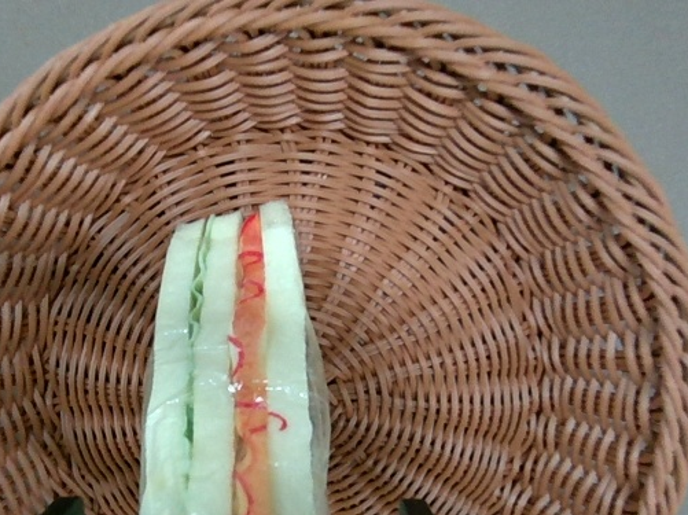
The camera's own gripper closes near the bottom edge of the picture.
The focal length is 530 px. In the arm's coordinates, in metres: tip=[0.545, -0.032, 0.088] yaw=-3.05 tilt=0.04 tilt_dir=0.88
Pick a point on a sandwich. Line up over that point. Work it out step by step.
Sandwich: at (234, 455)
Spot straight below the gripper: (245, 507)
Gap right in the image ~ -0.001 m
Gap up in the image ~ 0.022 m
Image right, in the arm's axes = (cos(yaw), sin(yaw)) = (cos(-3.05), sin(-3.05)) = (-0.996, -0.091)
Image up, in the arm's axes = (-sin(yaw), cos(yaw)) = (0.091, -0.996)
Move = gap right * image right + gap up * image up = -0.001 * (-0.996, -0.091) + 0.022 * (0.091, -0.996) = (0.003, -0.022) m
Target = tip + move = (0.545, -0.032) + (0.003, -0.022) = (0.548, -0.054) m
Distance to move = sqrt(0.003**2 + (-0.022)**2) = 0.022 m
Lined up to begin with (within 0.02 m)? 0.022 >= 0.02, so no
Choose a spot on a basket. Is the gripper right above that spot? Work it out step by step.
Basket: at (486, 316)
Spot straight below the gripper: (245, 507)
Gap right in the image ~ 0.096 m
Gap up in the image ~ 0.047 m
Image right, in the arm's axes = (cos(yaw), sin(yaw)) = (cos(-3.05), sin(-3.05)) = (-0.996, -0.091)
Image up, in the arm's axes = (-sin(yaw), cos(yaw)) = (0.091, -0.996)
Move = gap right * image right + gap up * image up = 0.096 * (-0.996, -0.091) + 0.047 * (0.091, -0.996) = (-0.091, -0.056) m
Target = tip + move = (0.545, -0.032) + (-0.091, -0.056) = (0.454, -0.088) m
Distance to move = sqrt((-0.091)**2 + (-0.056)**2) = 0.107 m
Lined up (within 0.02 m)? 0.107 >= 0.02, so no
